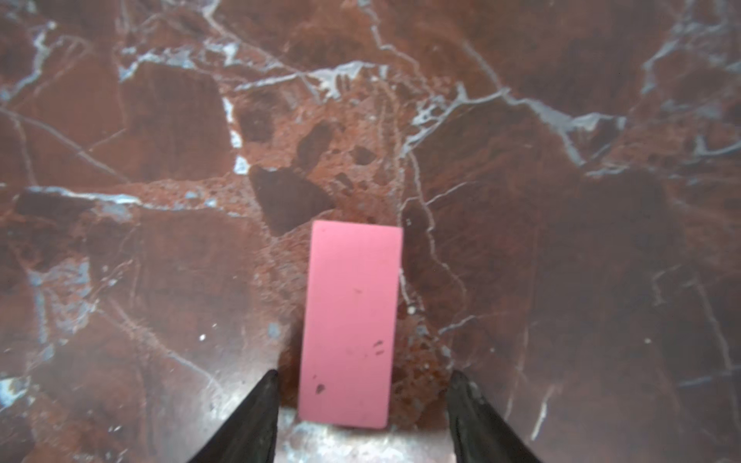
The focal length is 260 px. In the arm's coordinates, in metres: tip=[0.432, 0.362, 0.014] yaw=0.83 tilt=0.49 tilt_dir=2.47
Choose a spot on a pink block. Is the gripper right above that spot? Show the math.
Pink block: at (356, 253)
Spot straight below the gripper: (358, 382)
Offset right in the image: about 0.000 m
Offset up in the image: about 0.045 m
Image right, in the arm's axes = (cos(yaw), sin(yaw)) = (cos(0.83), sin(0.83)) = (0.675, 0.738)
Image up, in the arm's axes = (-sin(yaw), cos(yaw)) = (-0.738, 0.675)
Move = offset right * image right + offset up * image up = 0.000 * (0.675, 0.738) + 0.045 * (-0.738, 0.675) = (-0.033, 0.030) m
Target = tip + move = (0.432, 0.362) + (-0.033, 0.030) = (0.399, 0.392) m
Distance to move = sqrt((-0.033)^2 + 0.030^2) = 0.045 m
Lined up (within 0.02 m)? 0.045 >= 0.02, so no
